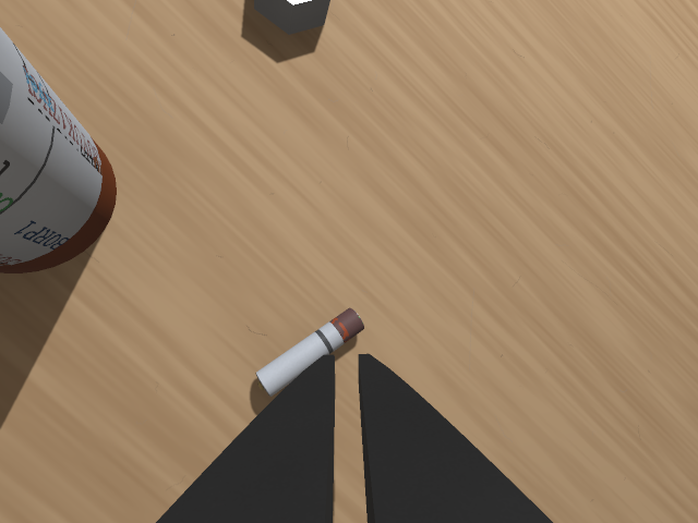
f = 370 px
Length of the straight line joining the battery at pixel (309, 351) and pixel (678, 27) (centimetres)? Digits only.
Answer: 31.5
Going by depth from the camera, is pixel (327, 131) the nearer one relative to the battery at pixel (309, 351)? (Y/N)
Answer: N
Where along the depth axis is pixel (525, 281), counting from the camera (centimetres)? Digits only.
Answer: 18.2
Estimate the distance from the camera to pixel (345, 189). [centimetres] Digits only.
Answer: 16.6
how far pixel (214, 316) from pixel (327, 131)
[centimetres] Digits only.
Answer: 9.3
